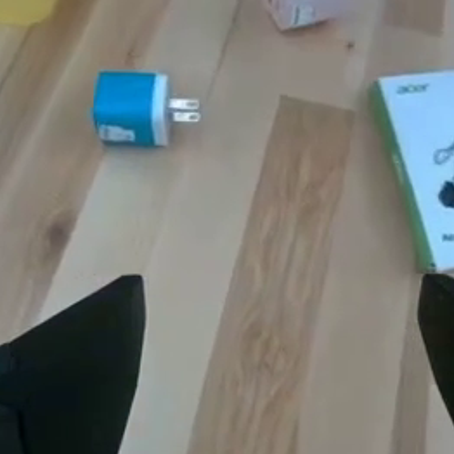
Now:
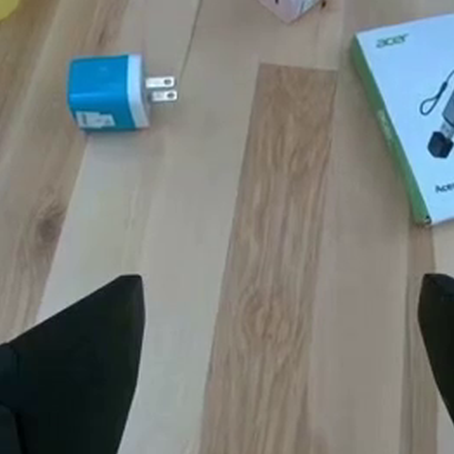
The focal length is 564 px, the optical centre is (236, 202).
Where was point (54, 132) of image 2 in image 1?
[73, 140]
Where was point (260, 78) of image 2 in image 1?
[281, 111]
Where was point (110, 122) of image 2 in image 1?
[130, 137]
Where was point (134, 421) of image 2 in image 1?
[122, 437]
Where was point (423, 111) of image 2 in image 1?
[437, 160]
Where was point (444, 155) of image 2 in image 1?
out of view
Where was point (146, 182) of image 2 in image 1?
[159, 199]
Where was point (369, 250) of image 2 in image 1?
[372, 291]
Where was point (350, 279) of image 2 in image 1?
[351, 318]
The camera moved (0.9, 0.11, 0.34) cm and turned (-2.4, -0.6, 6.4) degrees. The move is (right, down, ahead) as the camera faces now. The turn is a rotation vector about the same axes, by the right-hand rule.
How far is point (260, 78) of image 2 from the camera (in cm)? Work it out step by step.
Match in image 1: (281, 111)
Lens distortion: small
With the camera's turn undone = (281, 111) rotated by (2.4, 0.6, -6.4) degrees = (275, 82)
Shift in x = 275 − 260 = 15 px
Pixels from centre = 275 − 236 = 39 px
Depth = (focal length × move right − pixels from centre × move ahead) ÷ shift = (564 × 0.9 − 39 × 0.34) ÷ 15 = (507.6 − 13.26) ÷ 15 = 494.34 ÷ 15 = 33.0 cm
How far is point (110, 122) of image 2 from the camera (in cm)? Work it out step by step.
Match in image 1: (130, 137)
Lens distortion: small
With the camera's turn undone = (130, 137) rotated by (2.4, 0.6, -6.4) degrees = (128, 125)
Shift in x = 128 − 110 = 18 px
Pixels from centre = 128 − 236 = -108 px
Depth = (focal length × move right − pixels from centre × move ahead) ÷ shift = (564 × 0.9 − (-108) × 0.34) ÷ 18 = (507.6 − (-36.72)) ÷ 18 = 544.32 ÷ 18 = 30.2 cm
